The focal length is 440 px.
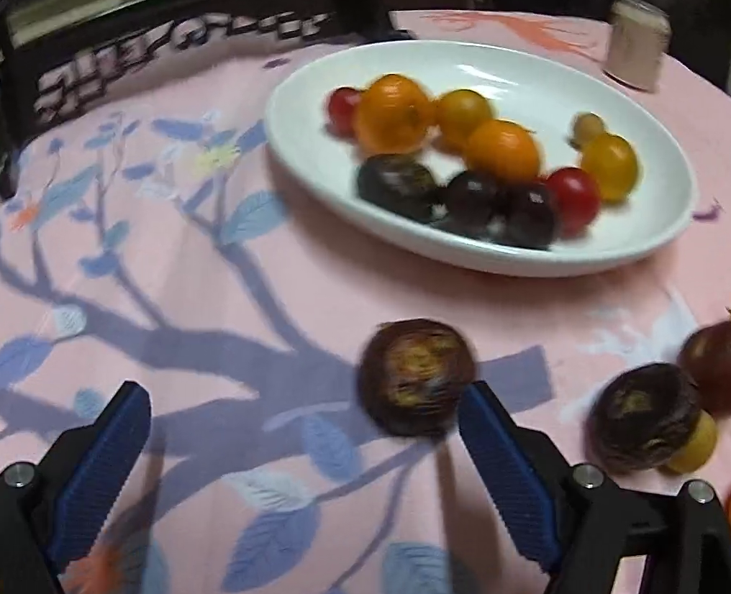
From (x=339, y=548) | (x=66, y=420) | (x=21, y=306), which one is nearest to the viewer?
(x=339, y=548)

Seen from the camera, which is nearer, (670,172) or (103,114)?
(670,172)

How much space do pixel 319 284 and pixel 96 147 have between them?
22.2 centimetres

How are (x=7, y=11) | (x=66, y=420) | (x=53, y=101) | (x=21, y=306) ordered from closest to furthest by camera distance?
(x=66, y=420), (x=21, y=306), (x=7, y=11), (x=53, y=101)

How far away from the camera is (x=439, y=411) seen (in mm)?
134

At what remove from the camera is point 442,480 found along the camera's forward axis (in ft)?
0.436

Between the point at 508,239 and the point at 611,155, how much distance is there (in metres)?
0.086

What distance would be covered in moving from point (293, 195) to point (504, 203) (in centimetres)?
10.5

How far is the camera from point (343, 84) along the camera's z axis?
0.281m

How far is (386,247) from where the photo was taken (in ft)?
0.656

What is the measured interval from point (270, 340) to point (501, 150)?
13.0 cm

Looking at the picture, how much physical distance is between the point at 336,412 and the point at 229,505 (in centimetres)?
4.8

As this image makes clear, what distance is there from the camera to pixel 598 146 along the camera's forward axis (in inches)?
7.95

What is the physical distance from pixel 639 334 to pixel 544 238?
0.206 ft

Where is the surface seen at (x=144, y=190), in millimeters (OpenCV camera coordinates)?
(-129, -62, 231)

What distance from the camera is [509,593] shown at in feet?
0.353

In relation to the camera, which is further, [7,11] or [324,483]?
[7,11]

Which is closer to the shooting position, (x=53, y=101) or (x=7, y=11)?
(x=7, y=11)

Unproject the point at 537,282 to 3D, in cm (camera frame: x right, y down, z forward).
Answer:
(7.7, -0.5, 18.7)

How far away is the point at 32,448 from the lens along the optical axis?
12.9 cm

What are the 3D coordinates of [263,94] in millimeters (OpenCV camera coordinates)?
(-78, -161, 319)

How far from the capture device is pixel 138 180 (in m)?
0.238

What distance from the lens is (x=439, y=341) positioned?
5.61 inches
